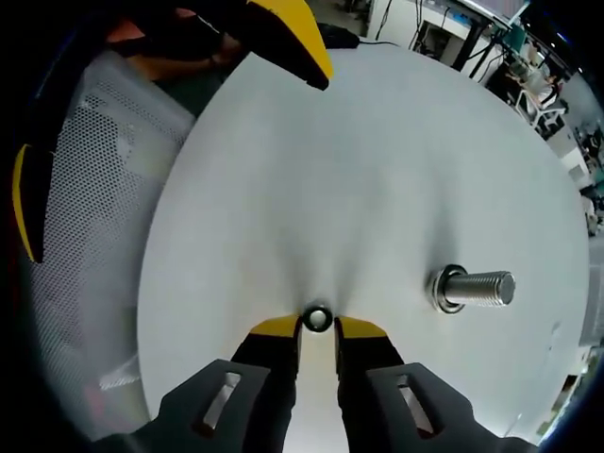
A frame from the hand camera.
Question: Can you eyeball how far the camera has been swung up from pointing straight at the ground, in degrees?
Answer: 15 deg

